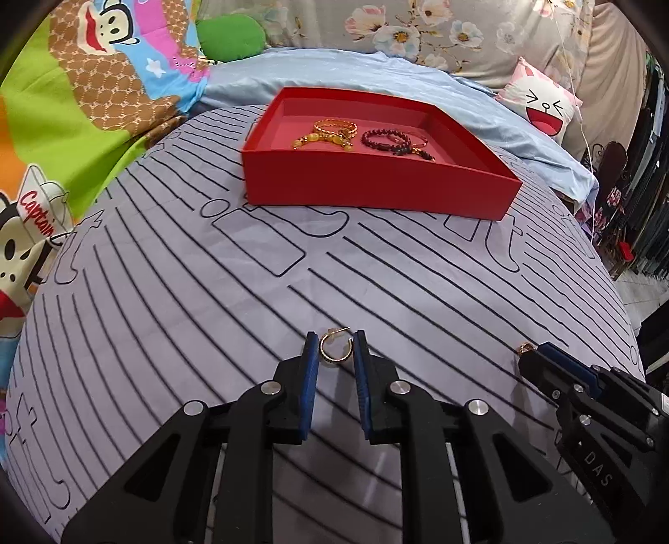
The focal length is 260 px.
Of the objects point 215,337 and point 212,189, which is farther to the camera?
point 212,189

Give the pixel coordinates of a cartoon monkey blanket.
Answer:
(63, 126)

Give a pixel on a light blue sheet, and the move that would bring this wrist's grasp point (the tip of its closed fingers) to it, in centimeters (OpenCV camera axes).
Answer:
(418, 75), offset (31.7, -77.2, 59.1)

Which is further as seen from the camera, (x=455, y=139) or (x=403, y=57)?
(x=403, y=57)

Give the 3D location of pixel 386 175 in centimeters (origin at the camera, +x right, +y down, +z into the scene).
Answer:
(3.8, -7.1, 17.8)

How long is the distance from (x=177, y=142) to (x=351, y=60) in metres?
0.814

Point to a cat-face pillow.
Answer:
[540,103]

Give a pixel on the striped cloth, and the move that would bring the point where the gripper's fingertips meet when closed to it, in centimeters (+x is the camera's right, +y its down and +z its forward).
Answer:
(167,314), offset (-10.1, -0.9, 0.1)

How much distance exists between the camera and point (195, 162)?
0.783 feet

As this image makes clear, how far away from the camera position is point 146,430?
0.088 meters

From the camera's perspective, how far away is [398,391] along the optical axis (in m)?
0.076

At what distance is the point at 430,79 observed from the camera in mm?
732

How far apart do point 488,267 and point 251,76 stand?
0.569 meters

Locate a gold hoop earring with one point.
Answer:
(335, 350)

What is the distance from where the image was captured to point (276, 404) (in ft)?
0.241

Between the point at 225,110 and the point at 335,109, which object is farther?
the point at 225,110

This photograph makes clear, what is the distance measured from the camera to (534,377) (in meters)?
0.111

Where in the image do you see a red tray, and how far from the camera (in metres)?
(376, 184), 0.185 metres

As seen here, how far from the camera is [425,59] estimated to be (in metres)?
0.879

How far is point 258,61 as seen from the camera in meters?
0.628

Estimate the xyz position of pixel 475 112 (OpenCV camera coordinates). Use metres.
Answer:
(0.330, -0.374, 0.452)

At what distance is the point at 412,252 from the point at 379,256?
1.04 inches

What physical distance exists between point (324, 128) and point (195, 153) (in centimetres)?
16.9
